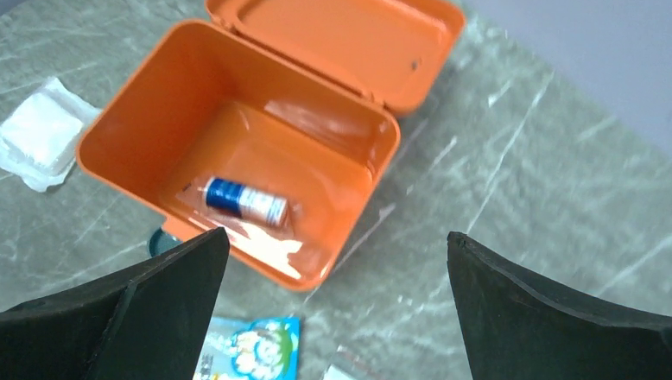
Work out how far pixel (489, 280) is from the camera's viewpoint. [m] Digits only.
0.10
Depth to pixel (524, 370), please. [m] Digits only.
0.08
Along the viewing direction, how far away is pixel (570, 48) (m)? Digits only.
0.43
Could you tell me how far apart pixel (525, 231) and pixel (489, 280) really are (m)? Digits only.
0.35
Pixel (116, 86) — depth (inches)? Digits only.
17
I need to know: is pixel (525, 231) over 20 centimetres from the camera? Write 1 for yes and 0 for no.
1
